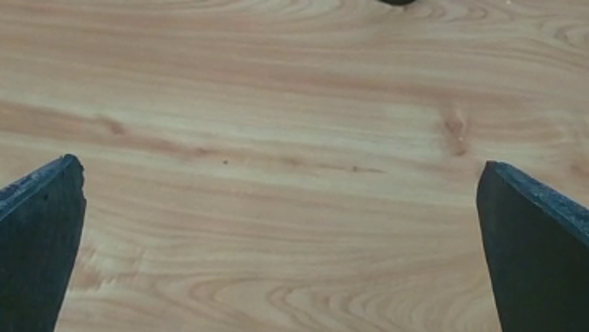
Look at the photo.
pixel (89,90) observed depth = 43.5 cm
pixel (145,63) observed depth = 44.6 cm
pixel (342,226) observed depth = 40.6 cm
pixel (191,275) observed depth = 38.9 cm
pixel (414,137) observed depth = 43.3 cm
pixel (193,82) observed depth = 44.1 cm
